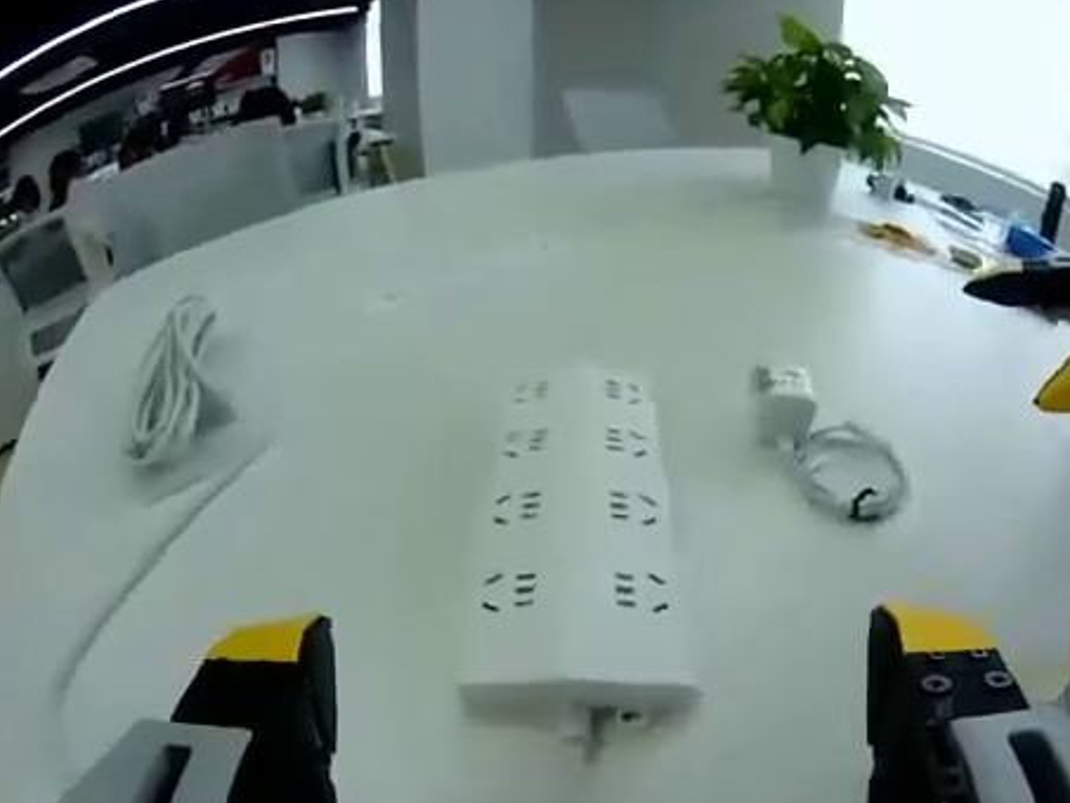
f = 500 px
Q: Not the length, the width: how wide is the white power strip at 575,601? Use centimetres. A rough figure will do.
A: 9 cm
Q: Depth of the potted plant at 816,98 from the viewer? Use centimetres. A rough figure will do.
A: 70 cm
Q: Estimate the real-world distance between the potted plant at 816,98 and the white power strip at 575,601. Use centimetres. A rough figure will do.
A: 88 cm
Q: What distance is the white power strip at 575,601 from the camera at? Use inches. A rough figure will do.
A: 7 in
